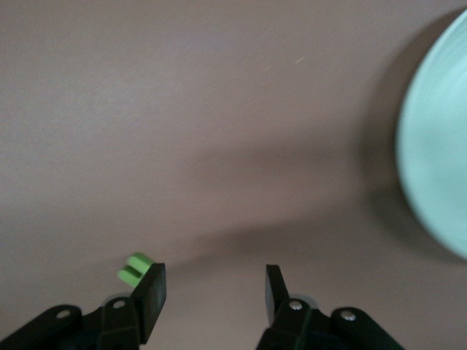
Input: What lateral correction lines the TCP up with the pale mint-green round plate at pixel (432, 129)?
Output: Right by 6.0 in
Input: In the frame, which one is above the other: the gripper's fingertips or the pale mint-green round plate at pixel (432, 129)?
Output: The pale mint-green round plate at pixel (432, 129)
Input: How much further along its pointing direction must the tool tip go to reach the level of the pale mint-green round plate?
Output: 1.8 in
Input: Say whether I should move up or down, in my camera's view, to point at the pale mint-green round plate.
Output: Up
